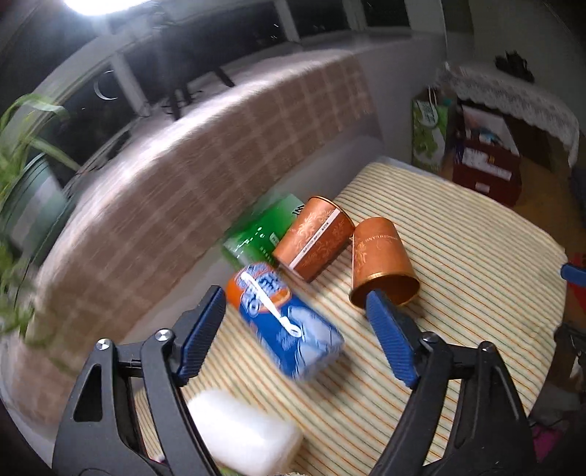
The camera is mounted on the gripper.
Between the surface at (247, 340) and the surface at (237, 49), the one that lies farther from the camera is the surface at (237, 49).
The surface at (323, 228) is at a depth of 9.4 inches.
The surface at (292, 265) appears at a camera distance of 9.1 inches.
